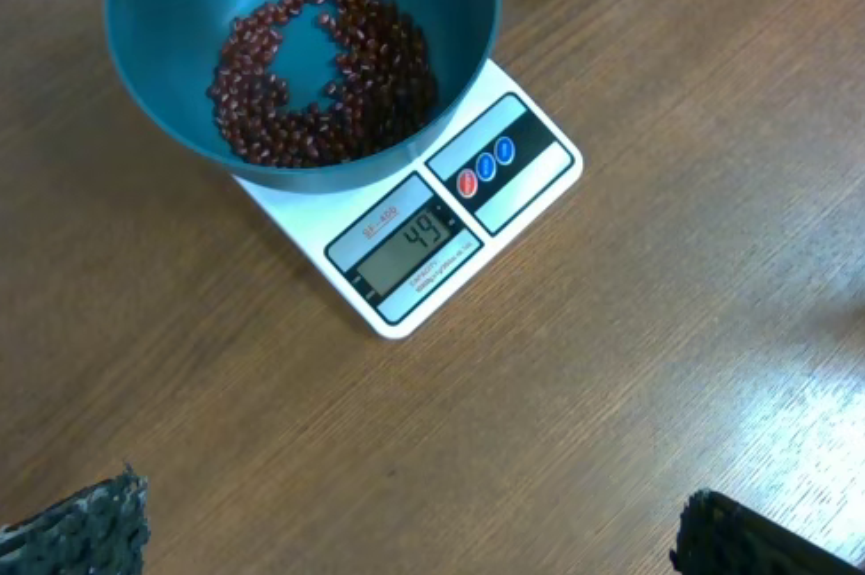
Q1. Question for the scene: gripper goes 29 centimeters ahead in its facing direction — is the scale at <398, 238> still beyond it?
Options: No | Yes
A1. No

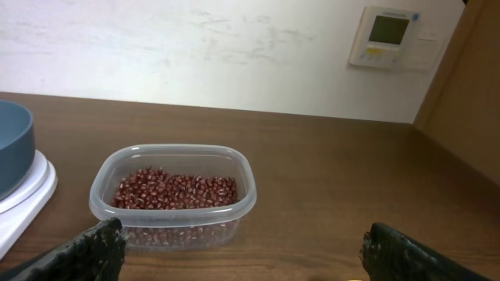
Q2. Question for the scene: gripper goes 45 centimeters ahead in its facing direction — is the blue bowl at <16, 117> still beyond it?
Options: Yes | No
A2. No

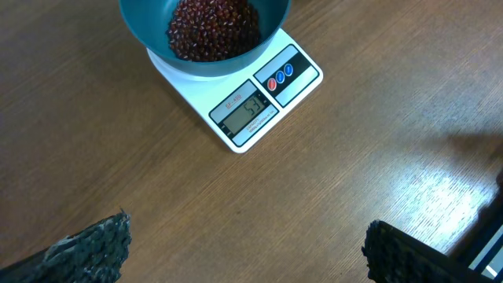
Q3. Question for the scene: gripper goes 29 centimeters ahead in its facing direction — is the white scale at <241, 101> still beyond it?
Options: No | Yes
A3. No

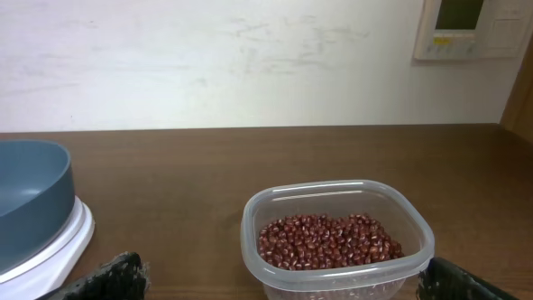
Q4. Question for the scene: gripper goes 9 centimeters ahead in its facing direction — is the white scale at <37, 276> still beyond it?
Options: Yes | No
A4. Yes

